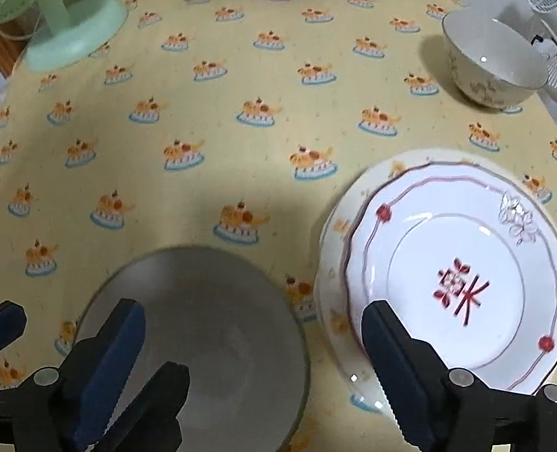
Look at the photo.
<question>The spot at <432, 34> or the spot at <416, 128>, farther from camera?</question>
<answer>spot at <432, 34></answer>
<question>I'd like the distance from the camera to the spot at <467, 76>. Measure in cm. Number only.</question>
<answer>28.3</answer>
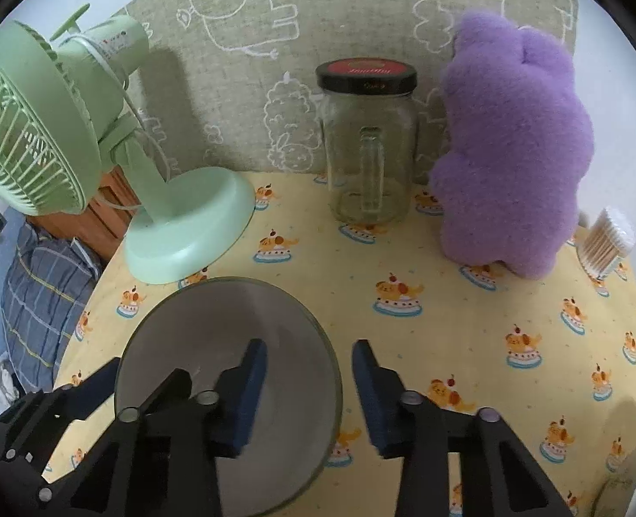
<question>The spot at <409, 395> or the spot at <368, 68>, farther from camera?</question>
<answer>spot at <368, 68></answer>
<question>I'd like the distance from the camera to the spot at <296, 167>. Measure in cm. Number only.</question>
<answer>31.3</answer>
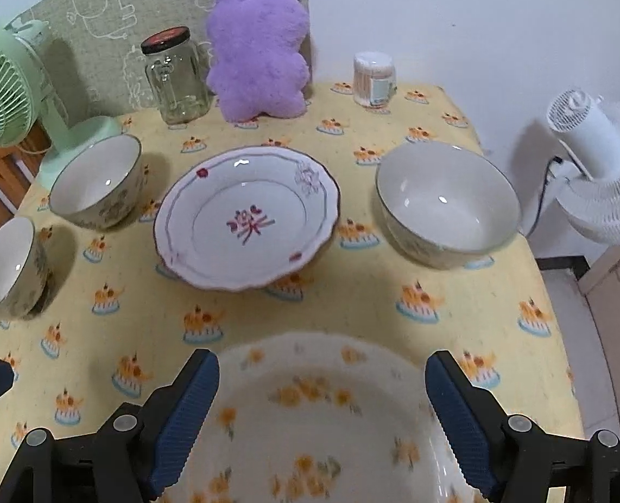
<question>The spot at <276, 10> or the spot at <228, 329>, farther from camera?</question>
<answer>spot at <276, 10></answer>
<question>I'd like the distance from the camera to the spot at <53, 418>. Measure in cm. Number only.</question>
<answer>22.0</answer>
